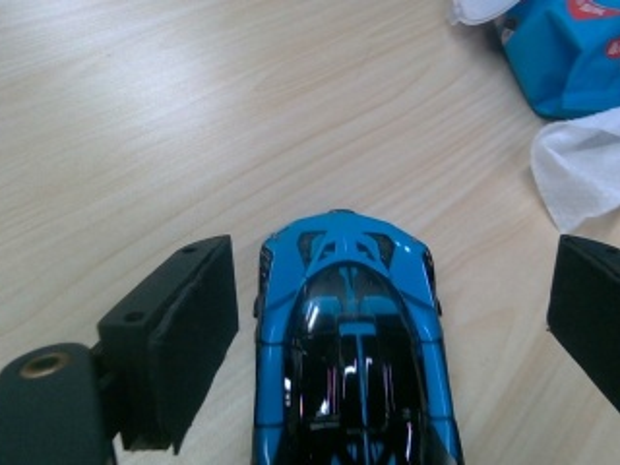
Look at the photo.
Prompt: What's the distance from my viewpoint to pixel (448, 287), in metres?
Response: Its depth is about 0.180 metres.

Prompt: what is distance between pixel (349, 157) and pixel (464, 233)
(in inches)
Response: Estimated: 2.8 inches.

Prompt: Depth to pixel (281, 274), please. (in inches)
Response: I'd estimate 6.1 inches.

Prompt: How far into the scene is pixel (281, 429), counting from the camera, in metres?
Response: About 0.122 metres from the camera.

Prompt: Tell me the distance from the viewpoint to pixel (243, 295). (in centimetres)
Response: Maybe 17.5 centimetres.

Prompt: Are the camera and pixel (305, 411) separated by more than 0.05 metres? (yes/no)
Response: yes

